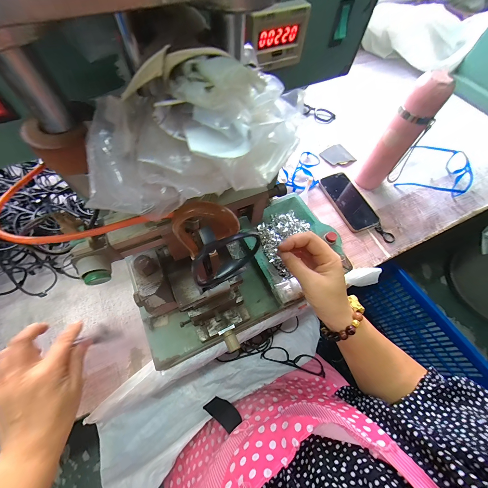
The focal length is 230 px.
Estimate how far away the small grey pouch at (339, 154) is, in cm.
61.5
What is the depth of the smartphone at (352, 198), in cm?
54.6
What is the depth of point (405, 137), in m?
0.444
